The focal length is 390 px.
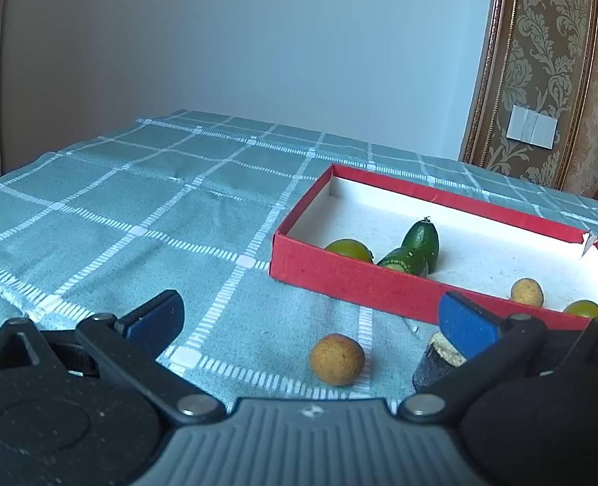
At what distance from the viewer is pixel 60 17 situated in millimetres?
692

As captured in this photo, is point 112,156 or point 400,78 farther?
point 400,78

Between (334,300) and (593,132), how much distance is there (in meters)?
1.22

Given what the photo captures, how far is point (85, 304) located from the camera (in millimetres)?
198

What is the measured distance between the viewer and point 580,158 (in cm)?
98.2

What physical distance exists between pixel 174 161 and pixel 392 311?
313 millimetres

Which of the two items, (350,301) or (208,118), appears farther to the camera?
(208,118)

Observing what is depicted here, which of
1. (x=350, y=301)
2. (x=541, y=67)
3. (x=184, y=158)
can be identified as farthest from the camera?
(x=541, y=67)

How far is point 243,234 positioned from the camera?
0.31m

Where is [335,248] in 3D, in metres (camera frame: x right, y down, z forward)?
(0.023, 0.004, 0.250)

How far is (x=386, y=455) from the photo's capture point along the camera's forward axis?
0.172 ft

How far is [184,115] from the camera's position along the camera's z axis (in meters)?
0.67

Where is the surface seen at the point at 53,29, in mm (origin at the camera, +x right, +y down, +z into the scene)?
(-614, -499, 702)

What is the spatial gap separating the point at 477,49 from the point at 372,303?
81.9cm

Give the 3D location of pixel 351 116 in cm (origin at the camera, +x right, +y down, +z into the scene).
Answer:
(12.6, -30.0, 87.9)

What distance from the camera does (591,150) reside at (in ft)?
3.20

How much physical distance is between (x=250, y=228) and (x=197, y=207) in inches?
2.22

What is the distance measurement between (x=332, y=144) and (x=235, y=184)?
0.29 metres

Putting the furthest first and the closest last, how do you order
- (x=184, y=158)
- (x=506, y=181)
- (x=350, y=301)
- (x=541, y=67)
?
1. (x=541, y=67)
2. (x=506, y=181)
3. (x=184, y=158)
4. (x=350, y=301)

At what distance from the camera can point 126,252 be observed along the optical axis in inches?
9.99

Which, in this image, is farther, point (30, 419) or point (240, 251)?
point (240, 251)

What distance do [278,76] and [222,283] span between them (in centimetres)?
70.9

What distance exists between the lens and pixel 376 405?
0.07 meters
